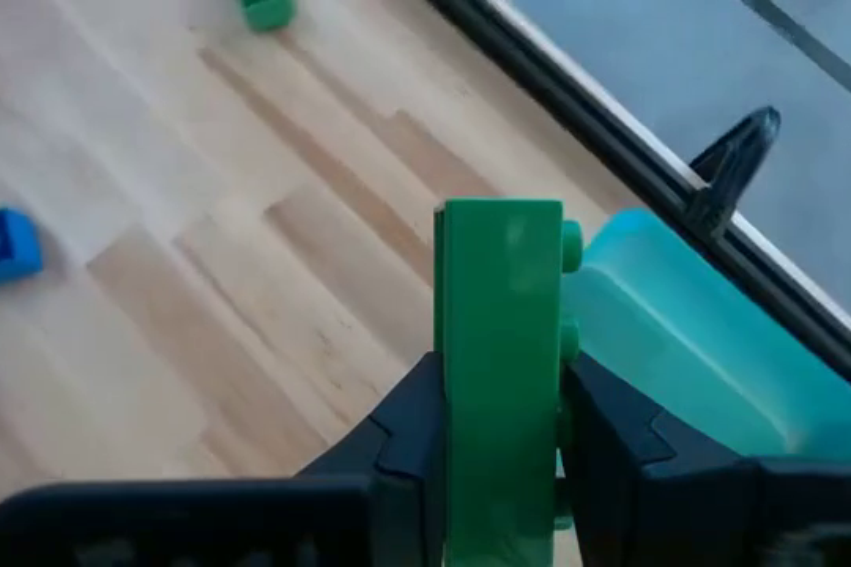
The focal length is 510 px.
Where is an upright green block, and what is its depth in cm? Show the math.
Position in the image: (498, 329)
Opposite edges: (443, 382), (558, 382)
Size in the image = 558 - 443 = 115 px
Physical size: about 1.9 cm
Distance = focal length * physical size / size in the image = 510 * 1.9 / 115 = 8.4 cm
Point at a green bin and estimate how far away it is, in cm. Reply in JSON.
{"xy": [725, 355], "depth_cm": 31.0}
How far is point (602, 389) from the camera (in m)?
0.084
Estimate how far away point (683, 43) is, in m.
1.454
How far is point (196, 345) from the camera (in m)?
0.286
